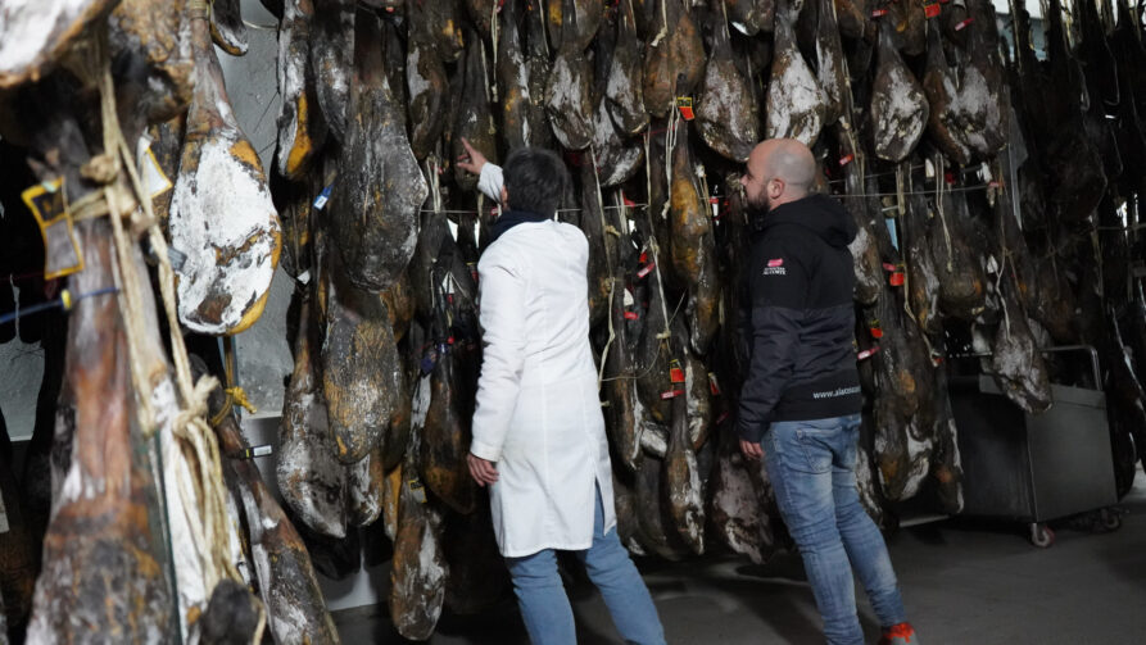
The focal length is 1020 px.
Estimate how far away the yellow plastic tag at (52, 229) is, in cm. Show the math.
Opposite edges: (40, 182), (65, 276)
Actual span ≈ 10.2 cm
Span in pixels = √((65 − 40)² + (276 − 182)²) = 97 px
Distance from the camera = focal length × actual span / span in pixels = 1020 × 10.2 / 97 = 107.3 cm
